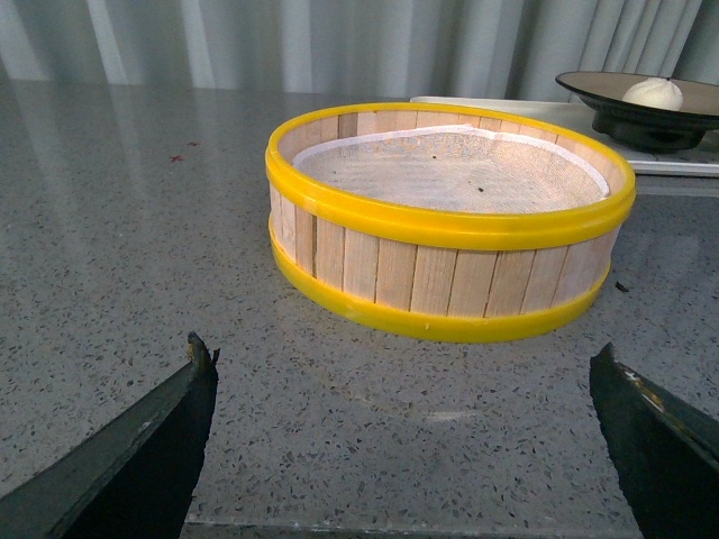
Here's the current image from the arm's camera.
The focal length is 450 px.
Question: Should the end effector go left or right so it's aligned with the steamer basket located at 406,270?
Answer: right

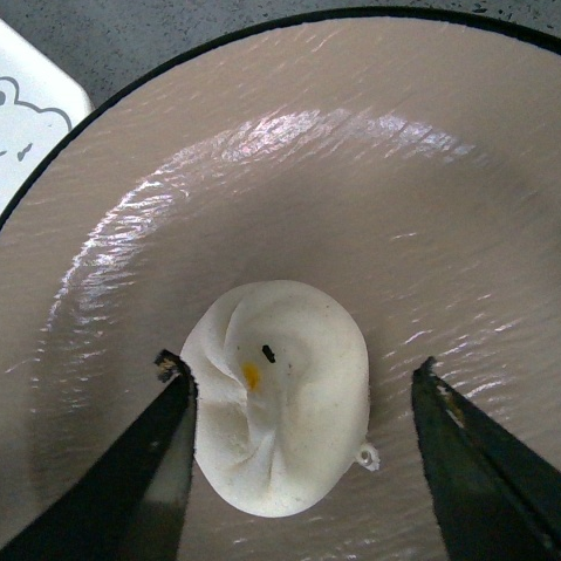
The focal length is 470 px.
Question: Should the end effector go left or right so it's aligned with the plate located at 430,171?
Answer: right

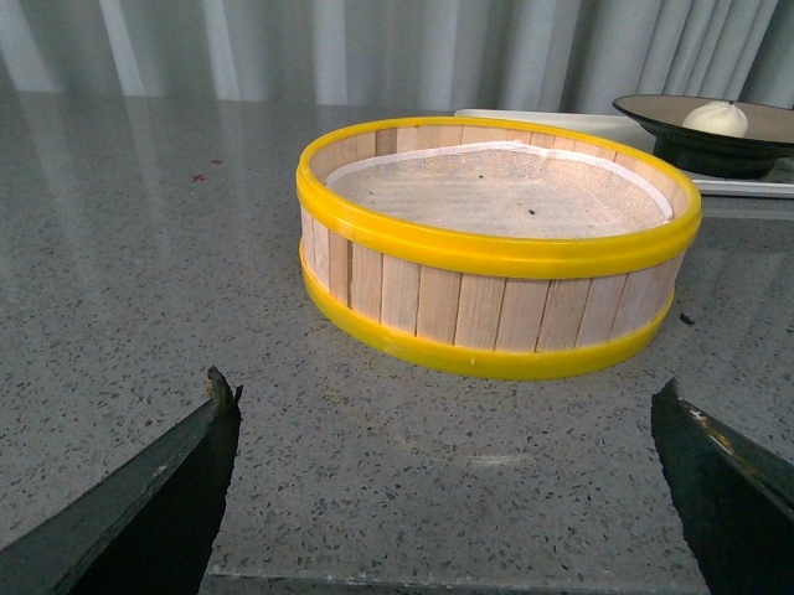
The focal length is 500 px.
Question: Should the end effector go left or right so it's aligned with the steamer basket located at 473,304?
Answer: right

